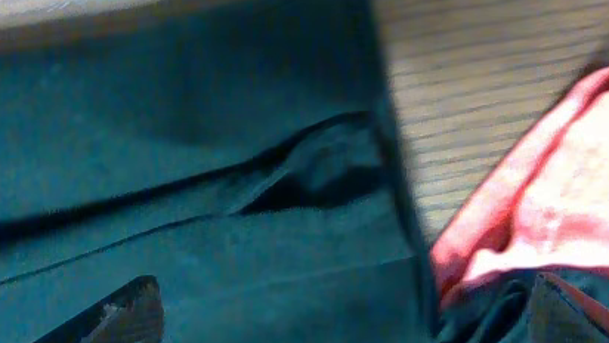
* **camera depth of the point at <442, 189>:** 16.1 cm
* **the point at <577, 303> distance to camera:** 7.7 cm
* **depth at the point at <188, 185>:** 15.9 cm
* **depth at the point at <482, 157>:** 15.6 cm
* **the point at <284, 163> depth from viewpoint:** 15.6 cm
